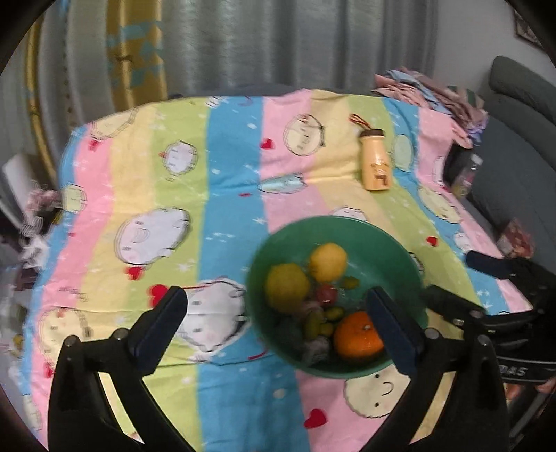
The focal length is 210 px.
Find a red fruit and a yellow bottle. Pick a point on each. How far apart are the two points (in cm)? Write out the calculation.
Red fruit: pixel (325, 294), depth: about 25.4 cm
Yellow bottle: pixel (375, 168), depth: about 42.2 cm
Difference in the image plane: about 26.2 cm
Depth difference = 42.2 - 25.4 = 16.8 cm
Total distance = sqrt(difference in the image plane^2 + depth difference^2) = sqrt(26.2^2 + 16.8^2) = 31.1 cm
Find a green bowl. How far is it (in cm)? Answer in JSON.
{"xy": [377, 259], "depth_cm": 27.8}
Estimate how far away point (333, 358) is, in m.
0.201
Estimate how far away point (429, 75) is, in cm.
77.9
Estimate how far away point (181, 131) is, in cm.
38.8
